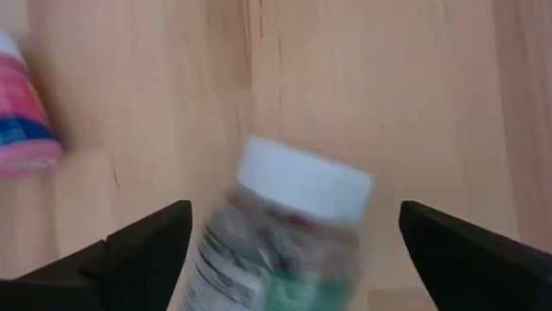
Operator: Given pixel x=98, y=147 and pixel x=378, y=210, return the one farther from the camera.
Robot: Pixel x=98, y=147.
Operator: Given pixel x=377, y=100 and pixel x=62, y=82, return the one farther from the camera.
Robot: Pixel x=62, y=82.
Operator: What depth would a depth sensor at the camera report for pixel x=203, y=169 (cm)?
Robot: 16.4cm.
